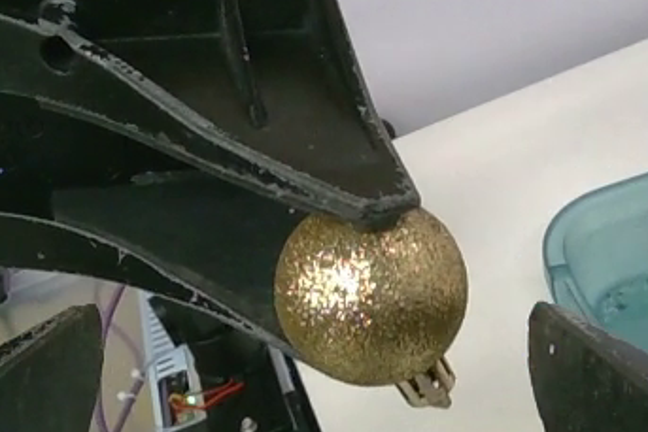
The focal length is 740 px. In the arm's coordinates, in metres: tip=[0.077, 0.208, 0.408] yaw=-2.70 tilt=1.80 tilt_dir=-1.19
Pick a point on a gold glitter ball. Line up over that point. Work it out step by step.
Gold glitter ball: pixel (371, 302)
Spot straight below the gripper: (312, 316)
Error right in the image ≈ 0.013 m
Error up in the image ≈ -0.012 m
Image right, in the arm's axes = (cos(yaw), sin(yaw)) = (cos(-2.70), sin(-2.70)) = (-0.904, -0.427)
Image up, in the arm's axes = (-sin(yaw), cos(yaw)) = (0.427, -0.904)
Move = error right · image right + error up · image up = 0.013 · (-0.904, -0.427) + (-0.012) · (0.427, -0.904) = (-0.017, 0.005) m
New position = tip + move = (0.077, 0.208) + (-0.017, 0.005) = (0.060, 0.213) m
Distance to move = √((-0.017)² + 0.005²) = 0.018 m
Lined up to begin with (within 0.02 m)? 0.018 < 0.02, so yes
